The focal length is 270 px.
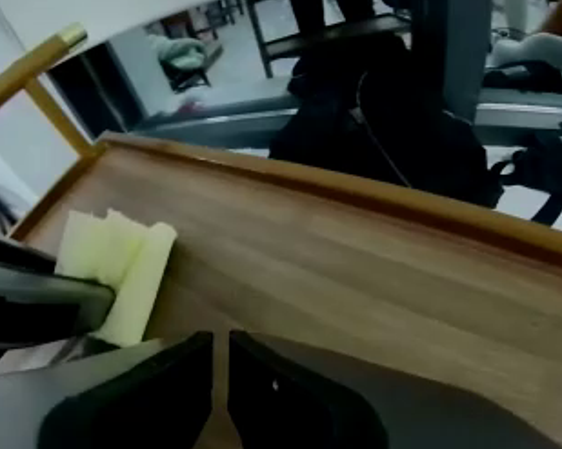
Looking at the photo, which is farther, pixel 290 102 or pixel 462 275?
pixel 290 102

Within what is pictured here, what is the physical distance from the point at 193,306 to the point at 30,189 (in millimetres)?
672

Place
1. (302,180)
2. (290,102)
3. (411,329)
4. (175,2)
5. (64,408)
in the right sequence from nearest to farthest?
(64,408), (411,329), (302,180), (175,2), (290,102)

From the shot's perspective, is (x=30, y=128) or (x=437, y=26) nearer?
(x=437, y=26)

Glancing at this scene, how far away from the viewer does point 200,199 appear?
18.7 centimetres

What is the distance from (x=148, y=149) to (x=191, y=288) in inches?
5.96

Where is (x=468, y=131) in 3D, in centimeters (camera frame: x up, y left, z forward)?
(16.3, -35.7, 46.9)

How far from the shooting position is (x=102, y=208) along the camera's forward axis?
20.8 centimetres

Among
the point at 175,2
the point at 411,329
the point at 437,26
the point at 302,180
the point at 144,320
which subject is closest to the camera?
the point at 411,329

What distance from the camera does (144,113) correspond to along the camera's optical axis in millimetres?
841

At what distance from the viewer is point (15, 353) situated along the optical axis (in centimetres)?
13.6

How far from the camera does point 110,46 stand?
2.111 ft

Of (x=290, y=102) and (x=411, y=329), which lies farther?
(x=290, y=102)

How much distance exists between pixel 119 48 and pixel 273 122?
0.592 m

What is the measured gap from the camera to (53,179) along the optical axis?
0.549 metres

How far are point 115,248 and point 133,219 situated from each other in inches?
2.27

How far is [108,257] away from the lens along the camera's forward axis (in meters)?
0.137

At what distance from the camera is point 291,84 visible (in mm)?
768

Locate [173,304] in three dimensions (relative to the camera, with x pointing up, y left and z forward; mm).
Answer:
(-47, 59, 145)

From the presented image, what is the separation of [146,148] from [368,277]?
0.216 m

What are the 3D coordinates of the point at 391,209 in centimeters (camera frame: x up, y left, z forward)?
(0.7, -5.9, 14.6)

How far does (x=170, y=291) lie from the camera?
0.150 metres

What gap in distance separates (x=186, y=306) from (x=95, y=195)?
0.164 metres
